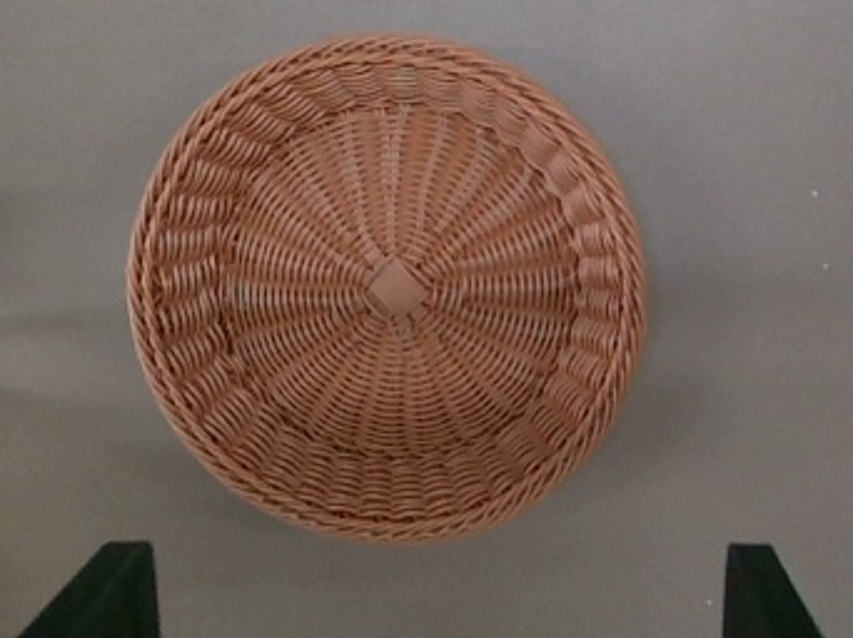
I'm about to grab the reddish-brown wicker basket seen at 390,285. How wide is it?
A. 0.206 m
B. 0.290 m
B
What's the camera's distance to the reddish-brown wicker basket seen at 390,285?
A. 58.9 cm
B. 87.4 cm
A
